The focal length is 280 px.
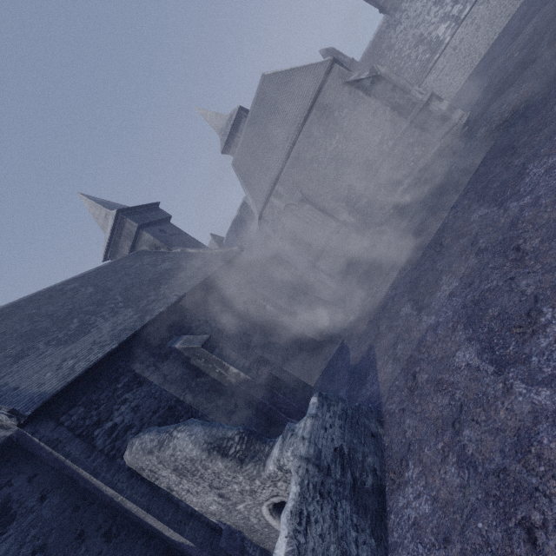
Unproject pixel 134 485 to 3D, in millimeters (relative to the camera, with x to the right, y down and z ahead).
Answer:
(-3489, 5028, 6746)

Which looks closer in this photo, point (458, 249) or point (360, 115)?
point (458, 249)

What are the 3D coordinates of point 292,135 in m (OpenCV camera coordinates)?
(0.89, -8.78, 17.19)

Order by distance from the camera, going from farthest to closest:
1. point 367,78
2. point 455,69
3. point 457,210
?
1. point 455,69
2. point 367,78
3. point 457,210

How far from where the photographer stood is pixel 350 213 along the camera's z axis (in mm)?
18203

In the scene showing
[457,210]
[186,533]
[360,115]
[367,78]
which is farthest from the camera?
[360,115]

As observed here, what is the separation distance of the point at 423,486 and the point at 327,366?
7.60 m

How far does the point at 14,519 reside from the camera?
232 inches

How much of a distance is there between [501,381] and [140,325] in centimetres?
1005

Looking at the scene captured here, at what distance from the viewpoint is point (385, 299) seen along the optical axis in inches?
410

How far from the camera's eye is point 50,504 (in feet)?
20.7

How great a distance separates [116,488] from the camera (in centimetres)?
655

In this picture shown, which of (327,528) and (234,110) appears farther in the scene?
(234,110)

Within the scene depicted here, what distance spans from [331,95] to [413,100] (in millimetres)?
4297

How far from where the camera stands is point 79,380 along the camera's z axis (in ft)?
25.5

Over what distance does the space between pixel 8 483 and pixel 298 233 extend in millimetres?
17919

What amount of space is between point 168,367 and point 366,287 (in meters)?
9.43

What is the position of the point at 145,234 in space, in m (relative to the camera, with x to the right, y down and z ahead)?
(-9.14, -2.97, 19.19)

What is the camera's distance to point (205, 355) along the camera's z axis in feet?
32.1

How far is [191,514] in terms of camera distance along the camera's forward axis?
22.4 ft

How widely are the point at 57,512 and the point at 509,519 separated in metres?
8.60

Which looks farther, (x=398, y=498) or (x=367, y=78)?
(x=367, y=78)

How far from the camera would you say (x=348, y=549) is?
4.02m
